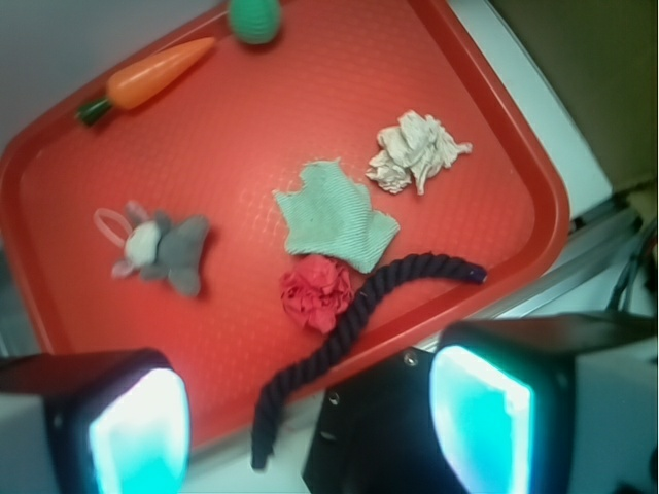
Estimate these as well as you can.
Query: Give the depth of the spot at (x=28, y=86) relative to the camera. In cm, please.
Result: Roughly 27.3 cm.
Query: If I drew a straight line from the teal cloth at (x=332, y=216) to the white paper at (x=416, y=150), how long would it be (cm)?
Result: Approximately 7.1 cm.
Query: how far the spot at (x=224, y=214) from the spot at (x=464, y=157)
In cm, please.
Result: Straight line: 18.8 cm.
